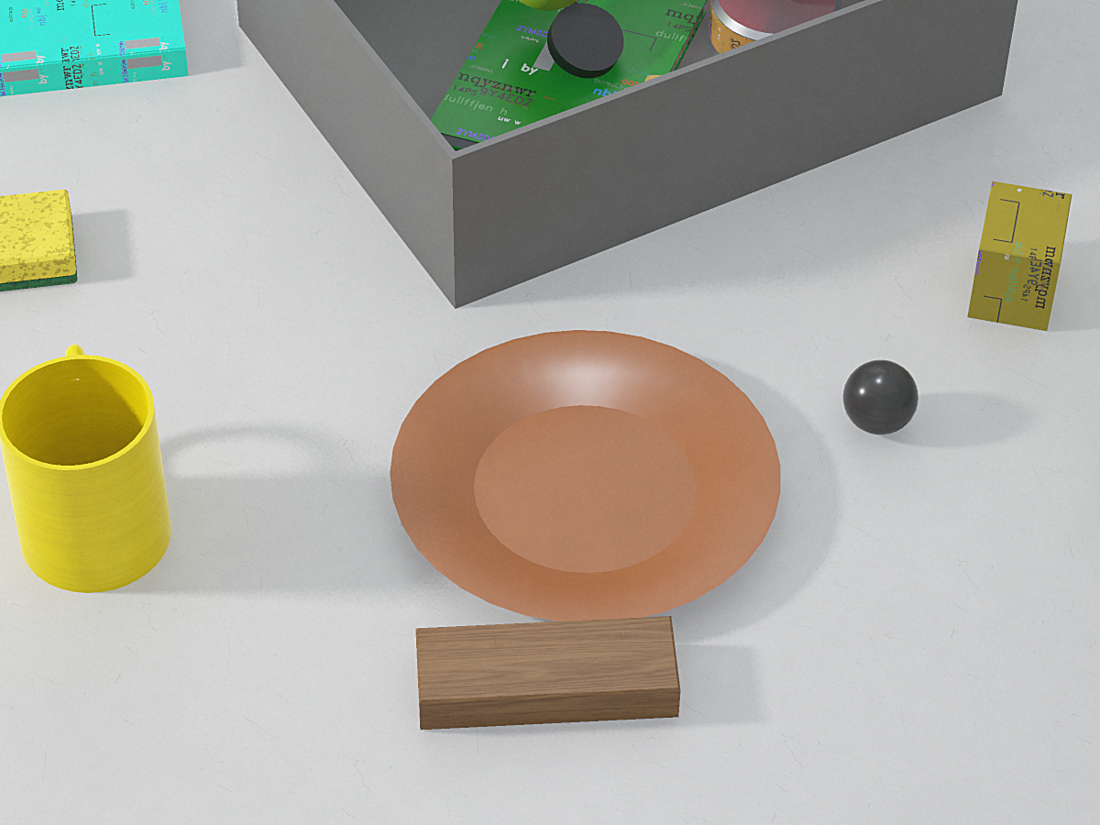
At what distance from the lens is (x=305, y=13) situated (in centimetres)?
172.0

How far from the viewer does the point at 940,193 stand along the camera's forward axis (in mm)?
1747

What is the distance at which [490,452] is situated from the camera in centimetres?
159.2

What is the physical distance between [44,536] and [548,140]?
369 millimetres

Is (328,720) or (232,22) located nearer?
(328,720)

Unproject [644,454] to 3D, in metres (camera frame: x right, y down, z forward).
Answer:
(0.054, 0.024, 1.592)

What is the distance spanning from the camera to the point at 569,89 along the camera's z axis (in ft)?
5.869

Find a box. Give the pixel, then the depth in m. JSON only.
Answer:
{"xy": [1019, 256], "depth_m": 1.628}

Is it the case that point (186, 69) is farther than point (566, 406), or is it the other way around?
point (186, 69)

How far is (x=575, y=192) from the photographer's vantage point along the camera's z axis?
1660 mm

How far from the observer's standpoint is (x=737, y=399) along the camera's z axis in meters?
1.603

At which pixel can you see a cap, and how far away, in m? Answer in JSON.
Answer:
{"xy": [585, 40], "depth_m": 1.791}

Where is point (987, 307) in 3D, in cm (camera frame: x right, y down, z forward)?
(25.9, -6.2, 166.4)

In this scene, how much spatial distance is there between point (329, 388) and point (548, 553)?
0.179m

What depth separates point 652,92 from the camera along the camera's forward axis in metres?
1.635

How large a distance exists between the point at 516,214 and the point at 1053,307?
0.327 metres

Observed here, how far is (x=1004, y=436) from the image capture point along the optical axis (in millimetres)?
1610

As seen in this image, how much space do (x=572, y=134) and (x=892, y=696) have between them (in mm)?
380

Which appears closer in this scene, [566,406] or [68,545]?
[68,545]
